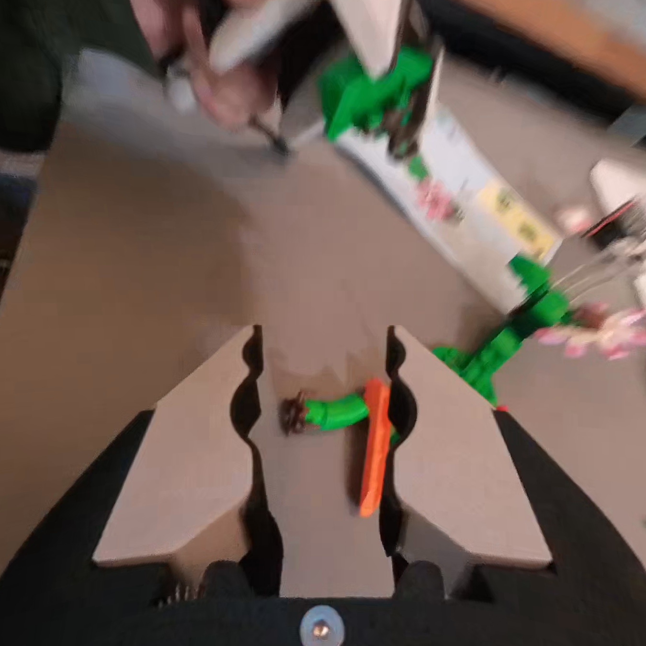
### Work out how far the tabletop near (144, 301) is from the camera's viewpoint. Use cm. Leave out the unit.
20.3

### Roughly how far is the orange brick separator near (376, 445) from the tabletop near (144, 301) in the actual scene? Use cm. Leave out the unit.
14.1

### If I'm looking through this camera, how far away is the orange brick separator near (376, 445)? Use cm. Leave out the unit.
19.5

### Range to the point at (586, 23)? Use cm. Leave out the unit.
41.6

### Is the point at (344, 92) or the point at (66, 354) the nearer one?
point at (344, 92)

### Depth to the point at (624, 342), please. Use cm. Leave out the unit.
23.2

